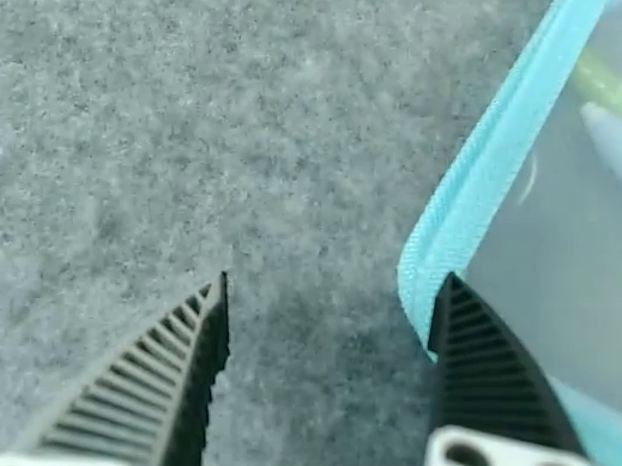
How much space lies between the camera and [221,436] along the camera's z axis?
161 millimetres

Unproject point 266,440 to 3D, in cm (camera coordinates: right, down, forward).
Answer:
(-1.3, 6.0, 16.2)

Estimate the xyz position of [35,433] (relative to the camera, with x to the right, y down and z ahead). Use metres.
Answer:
(-0.042, 0.030, 0.082)

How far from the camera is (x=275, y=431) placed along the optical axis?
163 millimetres

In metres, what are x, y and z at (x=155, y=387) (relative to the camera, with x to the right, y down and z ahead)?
(-0.026, 0.026, 0.092)

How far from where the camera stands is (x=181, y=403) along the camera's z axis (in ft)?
0.293

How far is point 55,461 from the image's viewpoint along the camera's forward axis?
7.4 centimetres

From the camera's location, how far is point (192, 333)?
0.349ft

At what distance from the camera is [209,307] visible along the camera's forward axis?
11.6 centimetres

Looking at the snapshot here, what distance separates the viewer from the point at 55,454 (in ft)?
0.256

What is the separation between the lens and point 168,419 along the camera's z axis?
8.5 cm

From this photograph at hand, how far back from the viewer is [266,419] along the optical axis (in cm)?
16.3
